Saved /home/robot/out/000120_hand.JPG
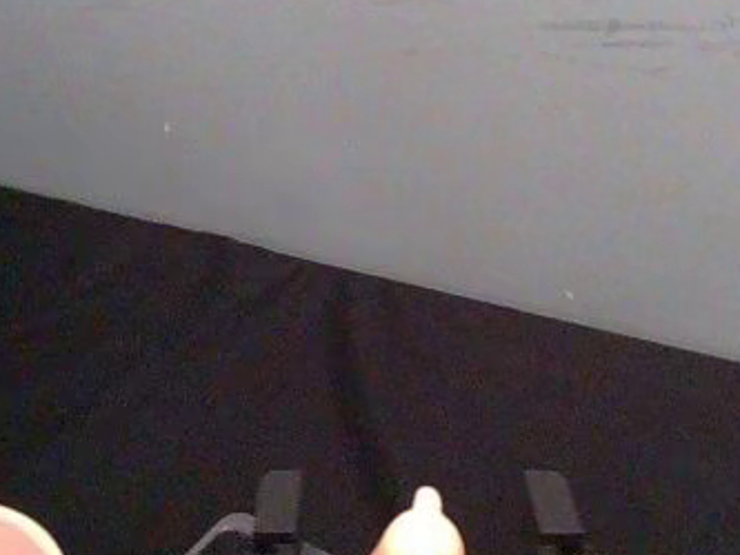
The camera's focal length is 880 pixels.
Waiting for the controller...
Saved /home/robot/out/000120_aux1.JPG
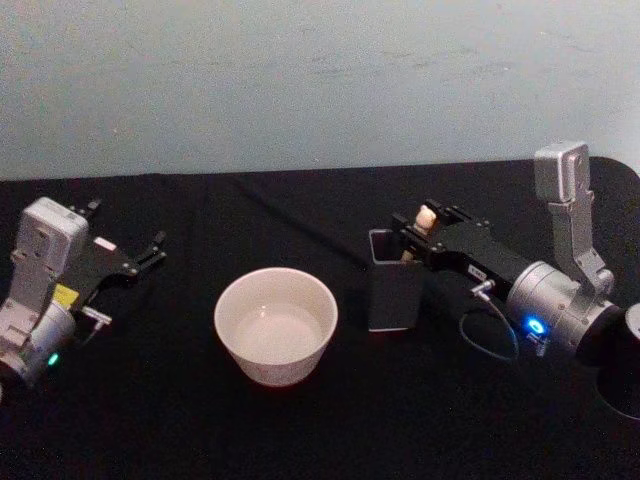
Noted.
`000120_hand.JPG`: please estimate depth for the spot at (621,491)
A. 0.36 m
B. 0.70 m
A
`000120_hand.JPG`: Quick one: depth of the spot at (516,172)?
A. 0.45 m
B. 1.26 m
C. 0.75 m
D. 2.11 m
A
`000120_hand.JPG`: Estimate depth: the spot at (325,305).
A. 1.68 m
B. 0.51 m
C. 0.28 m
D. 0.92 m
B
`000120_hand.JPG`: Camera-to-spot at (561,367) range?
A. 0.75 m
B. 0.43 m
B
